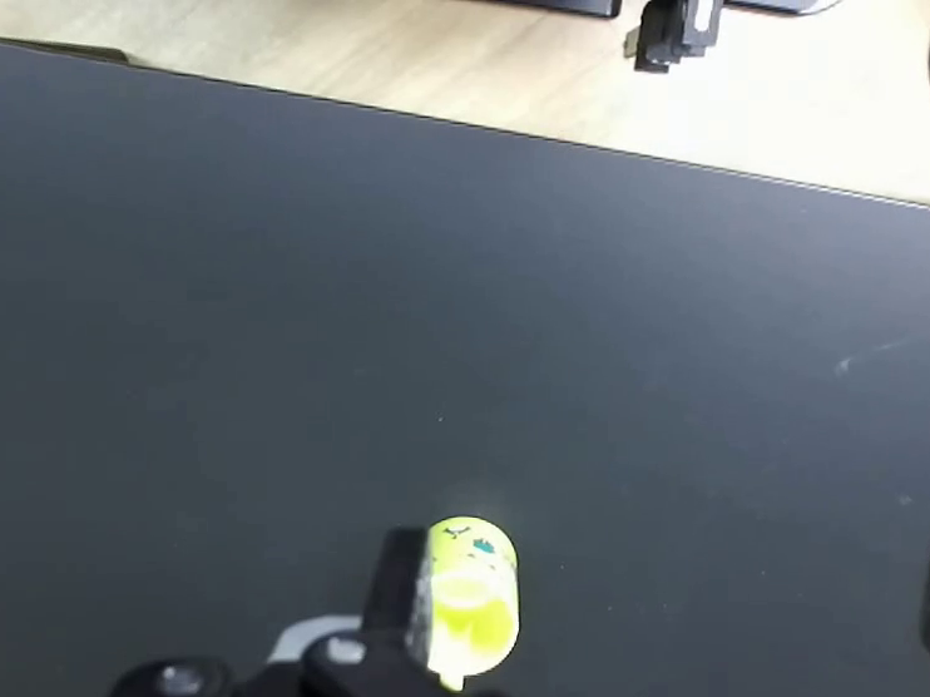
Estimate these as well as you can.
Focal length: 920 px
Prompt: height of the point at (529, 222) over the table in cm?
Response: 0.0 cm

